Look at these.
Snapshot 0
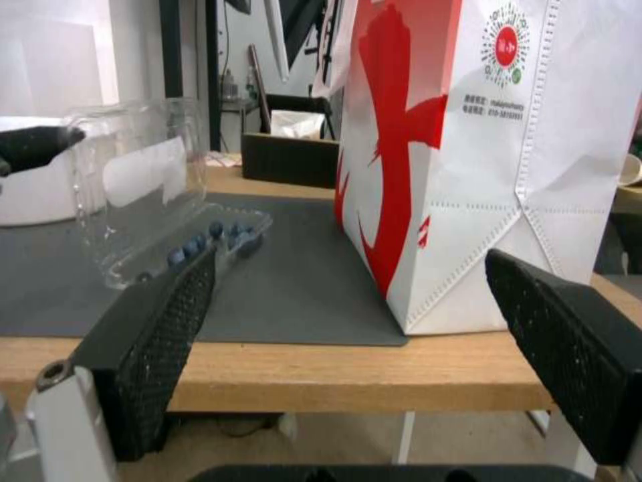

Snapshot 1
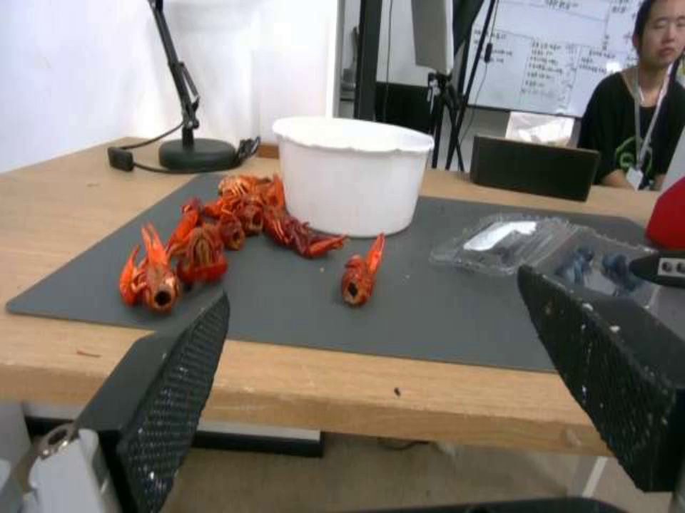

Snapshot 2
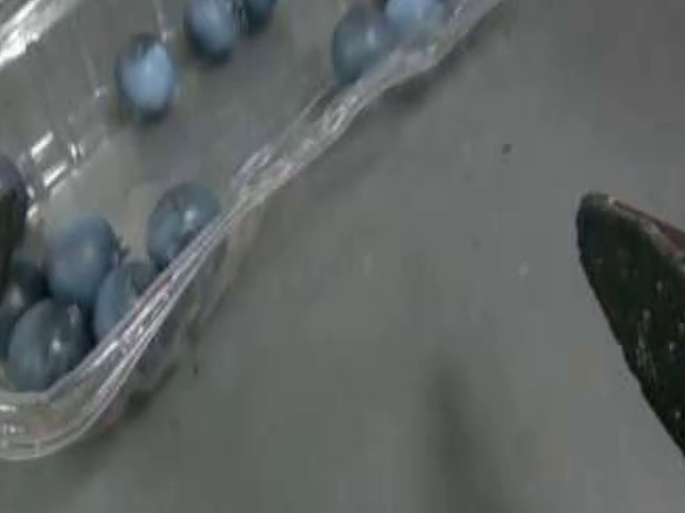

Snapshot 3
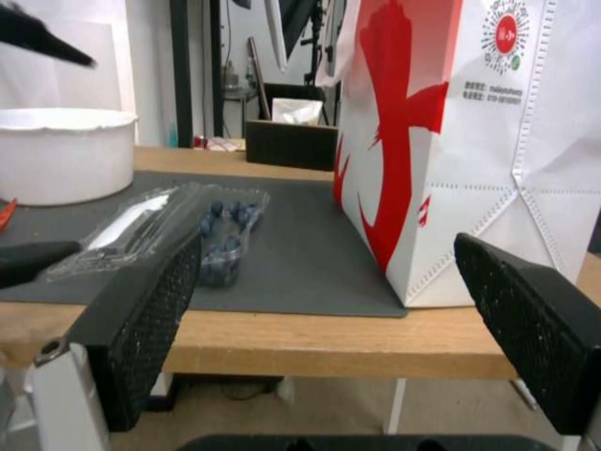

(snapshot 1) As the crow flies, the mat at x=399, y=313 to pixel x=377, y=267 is 5.8 centimeters.
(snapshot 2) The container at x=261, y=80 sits 21.8 centimeters from the camera.
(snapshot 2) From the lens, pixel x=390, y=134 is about 20.4 centimeters away.
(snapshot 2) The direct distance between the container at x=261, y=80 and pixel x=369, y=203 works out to 5.4 centimeters.
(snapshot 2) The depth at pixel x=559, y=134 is 20.1 centimeters.
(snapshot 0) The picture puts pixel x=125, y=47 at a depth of 79.2 centimeters.
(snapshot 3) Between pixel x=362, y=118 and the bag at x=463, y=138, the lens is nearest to the bag at x=463, y=138.
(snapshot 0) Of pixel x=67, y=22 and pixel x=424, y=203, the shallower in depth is pixel x=424, y=203.
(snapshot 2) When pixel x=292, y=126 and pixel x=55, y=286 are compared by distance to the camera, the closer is pixel x=55, y=286.
